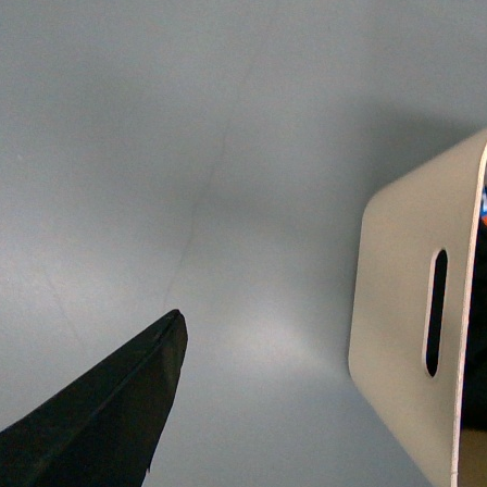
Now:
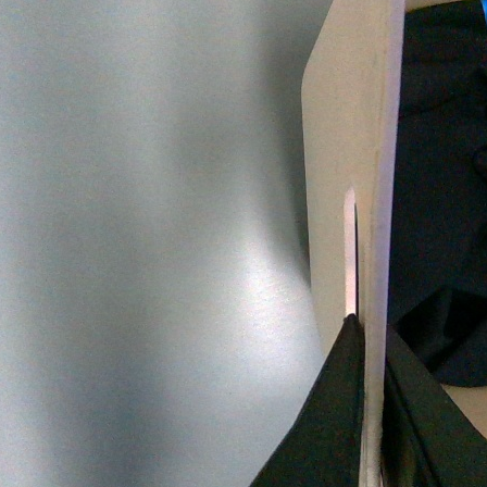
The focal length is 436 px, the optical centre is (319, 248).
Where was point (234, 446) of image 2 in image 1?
[279, 448]
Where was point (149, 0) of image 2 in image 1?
[290, 99]
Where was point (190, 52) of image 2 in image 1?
[310, 137]
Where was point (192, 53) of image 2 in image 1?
[312, 138]
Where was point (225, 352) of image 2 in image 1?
[289, 363]
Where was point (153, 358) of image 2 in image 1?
[232, 357]
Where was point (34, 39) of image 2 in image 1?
[206, 107]
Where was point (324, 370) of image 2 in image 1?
on the gripper
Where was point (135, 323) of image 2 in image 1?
[225, 325]
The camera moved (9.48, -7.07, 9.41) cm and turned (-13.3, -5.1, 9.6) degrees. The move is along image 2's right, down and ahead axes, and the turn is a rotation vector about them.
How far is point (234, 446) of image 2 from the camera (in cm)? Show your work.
In image 1: (279, 448)
Lens distortion: small
Corrected for the turn = (279, 448) rotated by (13.3, 5.1, -9.6) degrees = (343, 336)
Parallax in y = 336 - 446 = -110 px
Pixels from centre = 336 - 248 = 88 px
Depth = (focal length * move down - pixels from centre * move ahead) / parallax = (436 * (-7.07) - 88 * 9.41) / (-110) = (-3082.52 - 828.08) / (-110) = -3910.6 / (-110) = 35.6 cm
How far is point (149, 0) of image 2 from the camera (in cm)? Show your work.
In image 1: (290, 99)
Lens distortion: small
Corrected for the turn = (290, 99) rotated by (13.3, 5.1, -9.6) degrees = (291, -20)
Parallax in x = 291 - 149 = 142 px
Pixels from centre = 291 - 319 = -28 px
Depth = (focal length * move right - pixels from centre * move ahead) / parallax = (436 * 9.48 - (-28) * 9.41) / 142 = (4133.28 - (-263.48)) / 142 = 4396.76 / 142 = 31.0 cm
